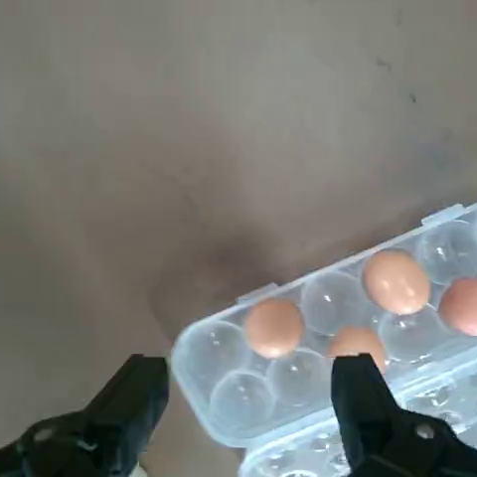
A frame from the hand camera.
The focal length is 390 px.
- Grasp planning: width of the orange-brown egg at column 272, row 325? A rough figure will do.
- 4 cm
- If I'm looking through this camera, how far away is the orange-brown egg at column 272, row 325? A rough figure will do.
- 27 cm
